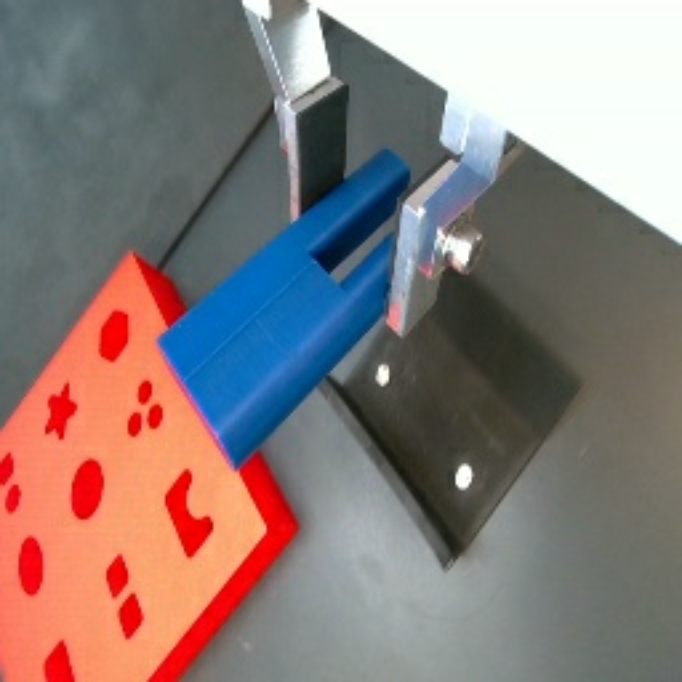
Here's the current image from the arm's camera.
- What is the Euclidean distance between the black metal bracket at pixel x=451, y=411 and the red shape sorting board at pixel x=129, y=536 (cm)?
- approx. 24.2 cm
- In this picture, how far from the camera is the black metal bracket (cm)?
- approx. 28.2 cm
